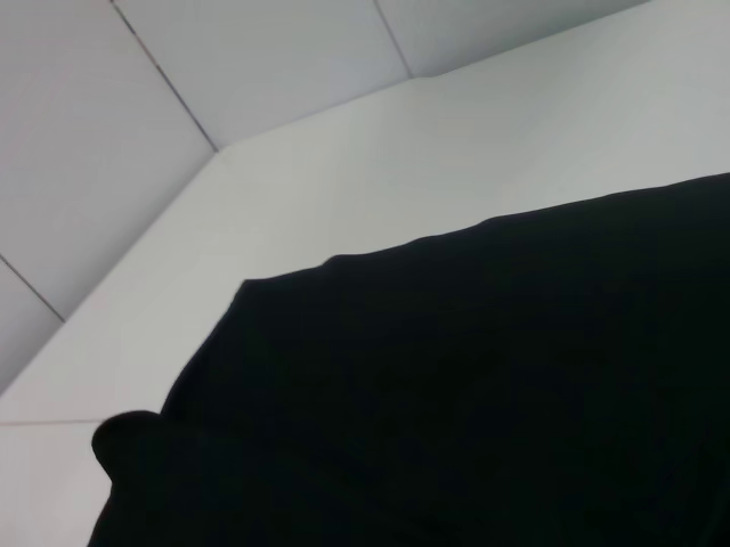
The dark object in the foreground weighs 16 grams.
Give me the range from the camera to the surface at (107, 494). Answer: 22.2 inches
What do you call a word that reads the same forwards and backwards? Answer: A palindrome
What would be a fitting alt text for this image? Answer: A large black shape with a wavy edge in front of pale panelled surfaces.
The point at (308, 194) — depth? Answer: 33.4 inches
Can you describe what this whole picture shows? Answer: A very dark, nearly black shape with a softly uneven edge fills much of the lower part of the view. Behind it are plain white and pale grey surfaces, with thin dark lines dividing the grey area into panels. It is hard to tell what the dark shape is.
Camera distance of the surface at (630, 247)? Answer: 18.8 inches
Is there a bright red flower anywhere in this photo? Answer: No, there is no red flower in the photo.
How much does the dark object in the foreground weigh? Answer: The dark object in the foreground weighs 16 grams.
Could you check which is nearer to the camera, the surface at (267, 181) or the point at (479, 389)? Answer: The point at (479, 389)
